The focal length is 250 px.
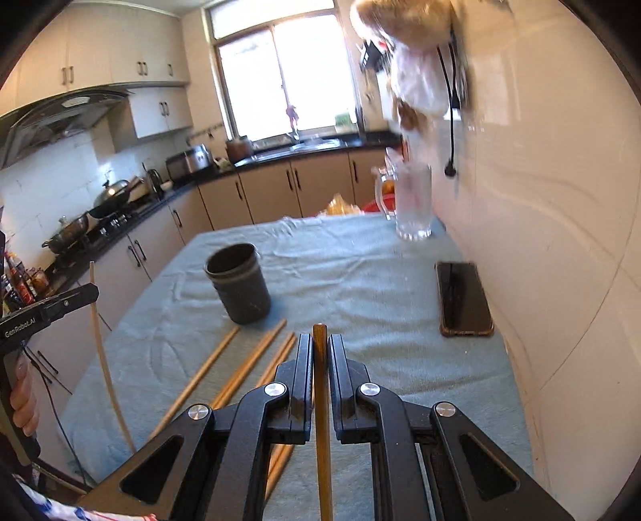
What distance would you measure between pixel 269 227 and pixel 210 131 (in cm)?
182.6

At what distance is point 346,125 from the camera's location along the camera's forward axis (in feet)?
5.637

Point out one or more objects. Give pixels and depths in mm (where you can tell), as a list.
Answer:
- darker chopstick (323,441)
- dark phone (463,299): 316 mm
- cup (240,293): 333 mm
- glass mug (413,204)

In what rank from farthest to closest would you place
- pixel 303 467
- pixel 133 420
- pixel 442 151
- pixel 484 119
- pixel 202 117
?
pixel 202 117
pixel 442 151
pixel 484 119
pixel 133 420
pixel 303 467

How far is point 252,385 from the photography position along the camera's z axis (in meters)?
0.277

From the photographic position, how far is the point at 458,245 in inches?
26.32

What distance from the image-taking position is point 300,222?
0.645 meters

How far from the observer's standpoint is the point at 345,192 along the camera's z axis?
1501 mm

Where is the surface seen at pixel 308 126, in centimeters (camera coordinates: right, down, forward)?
(-6.4, -127.9, 180.4)

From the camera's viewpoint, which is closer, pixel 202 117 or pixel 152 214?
pixel 152 214

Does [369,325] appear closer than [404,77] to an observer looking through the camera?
Yes

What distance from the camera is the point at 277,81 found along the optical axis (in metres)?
1.586

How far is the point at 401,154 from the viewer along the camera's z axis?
1.285 m

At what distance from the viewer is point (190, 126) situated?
174.3 centimetres

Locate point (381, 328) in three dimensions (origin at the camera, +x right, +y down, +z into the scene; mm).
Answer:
(88, 69, 320)

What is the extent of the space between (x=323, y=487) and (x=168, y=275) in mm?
597

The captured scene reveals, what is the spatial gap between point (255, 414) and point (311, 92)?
2212mm

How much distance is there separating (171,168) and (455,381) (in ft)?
6.525
